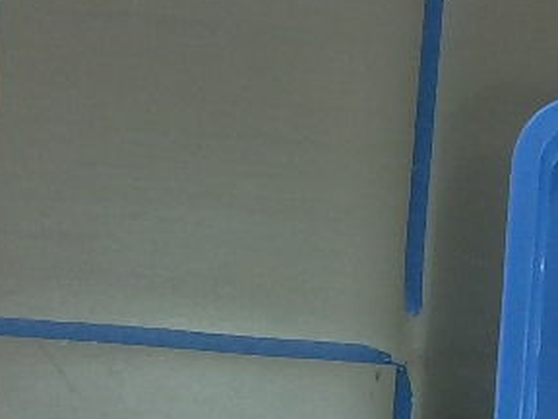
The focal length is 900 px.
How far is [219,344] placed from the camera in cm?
49.5

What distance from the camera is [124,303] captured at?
1.654 ft

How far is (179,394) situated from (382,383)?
11.2 cm

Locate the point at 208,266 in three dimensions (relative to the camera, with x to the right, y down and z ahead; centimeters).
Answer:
(-3.8, 3.2, 49.9)

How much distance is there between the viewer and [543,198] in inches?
18.55

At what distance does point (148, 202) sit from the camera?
50.6cm

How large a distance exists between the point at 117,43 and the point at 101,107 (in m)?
0.036

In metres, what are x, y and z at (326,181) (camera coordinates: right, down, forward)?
(0.026, -0.015, 0.493)

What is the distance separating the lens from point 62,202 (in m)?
0.513

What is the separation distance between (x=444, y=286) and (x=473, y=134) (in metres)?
0.084

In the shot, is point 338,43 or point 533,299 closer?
point 533,299

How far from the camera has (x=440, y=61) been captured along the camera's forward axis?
1.604 ft

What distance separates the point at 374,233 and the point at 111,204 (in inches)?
5.70

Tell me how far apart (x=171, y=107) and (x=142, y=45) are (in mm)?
37

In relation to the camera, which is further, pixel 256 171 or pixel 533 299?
pixel 256 171

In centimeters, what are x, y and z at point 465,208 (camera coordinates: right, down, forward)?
(10.1, -0.1, 48.2)

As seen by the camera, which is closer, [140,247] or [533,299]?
[533,299]

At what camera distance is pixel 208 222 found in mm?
501

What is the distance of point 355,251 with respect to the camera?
489mm

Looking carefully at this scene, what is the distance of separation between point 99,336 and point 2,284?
6.0 cm

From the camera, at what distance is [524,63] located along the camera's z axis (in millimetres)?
483
